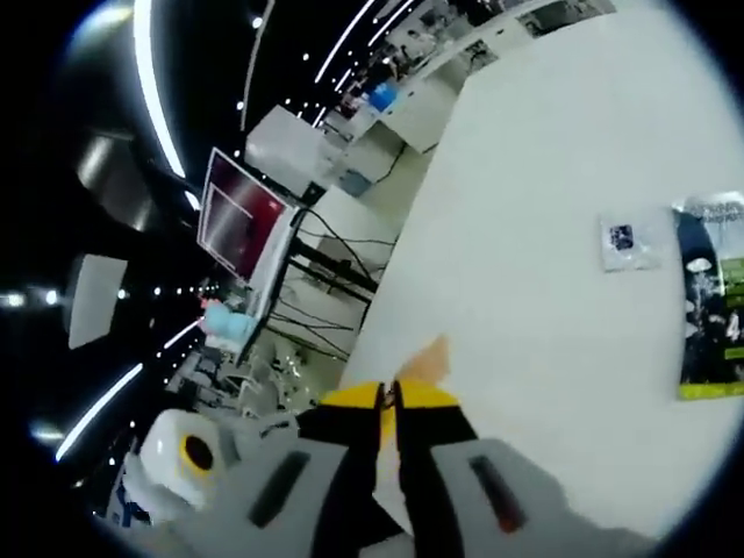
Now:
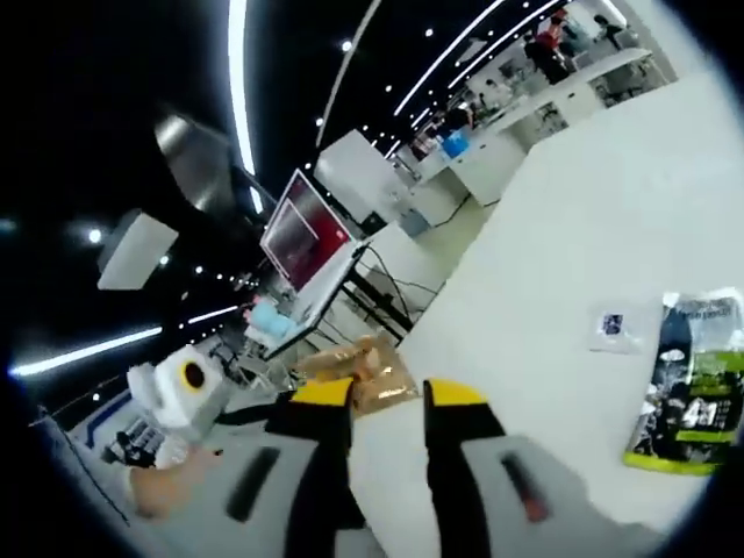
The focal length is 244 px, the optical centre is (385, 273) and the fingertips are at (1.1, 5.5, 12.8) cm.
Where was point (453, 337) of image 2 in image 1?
[427, 289]
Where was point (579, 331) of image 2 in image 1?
[583, 252]
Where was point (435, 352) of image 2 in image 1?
[411, 307]
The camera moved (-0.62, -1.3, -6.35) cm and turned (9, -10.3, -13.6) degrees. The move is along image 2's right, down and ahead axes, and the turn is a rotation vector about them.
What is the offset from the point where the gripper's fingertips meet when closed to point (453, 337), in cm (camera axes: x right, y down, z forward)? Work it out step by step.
In image 1: (427, 289)
Lens distortion: too large to triangulate
Estimated depth ≈ 36.7 cm
Right of the camera ≈ 10.8 cm
Down from the camera ≈ 10.3 cm
From the fingertips = (right, down, depth) - fingertips = (10.8, 10.3, 36.7) - (1.1, 5.5, 12.8) = (9.7, 4.8, 23.9) cm
Between the fingers? no
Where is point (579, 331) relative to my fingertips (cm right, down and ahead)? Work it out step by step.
In image 1: (583, 252)
Lens distortion: significant, but it mostly cancels in the depth
Corrected for the turn = (583, 252) rotated by (-9, 10.3, 13.6) degrees = (667, 353)
Parallax in x = 667 - 579 = 88 px
Pixels from centre = 667 - 385 = 282 px
Depth = (focal length · move right - pixels from centre · move ahead) / parallax = (244 · (-0.62) - 282 · (-6.35)) / 88 = (-151.28 - (-1790.7)) / 88 = 1639.42 / 88 = 18.6 cm
Right of the camera ≈ 19.9 cm
Down from the camera ≈ 6.0 cm
From the fingertips = (right, down, depth) - fingertips = (19.9, 6.0, 18.6) - (1.1, 5.5, 12.8) = (18.8, 0.5, 5.8) cm
Between the fingers? no
